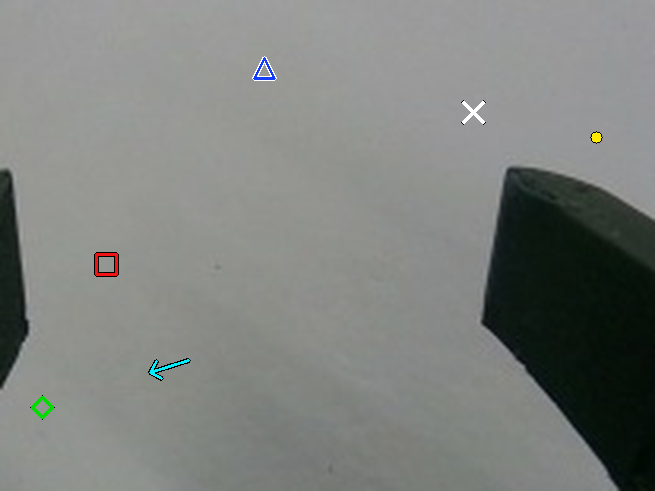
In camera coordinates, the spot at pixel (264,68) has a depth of 8.8 inches.
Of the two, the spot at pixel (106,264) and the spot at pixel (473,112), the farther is the spot at pixel (473,112).
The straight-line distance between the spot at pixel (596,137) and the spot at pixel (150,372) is 5.6 inches.
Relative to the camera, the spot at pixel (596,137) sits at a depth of 8.3 inches.
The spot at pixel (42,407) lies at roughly 6.1 inches from the camera.
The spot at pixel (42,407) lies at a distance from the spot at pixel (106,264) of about 1.6 inches.
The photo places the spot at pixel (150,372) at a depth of 6.4 inches.
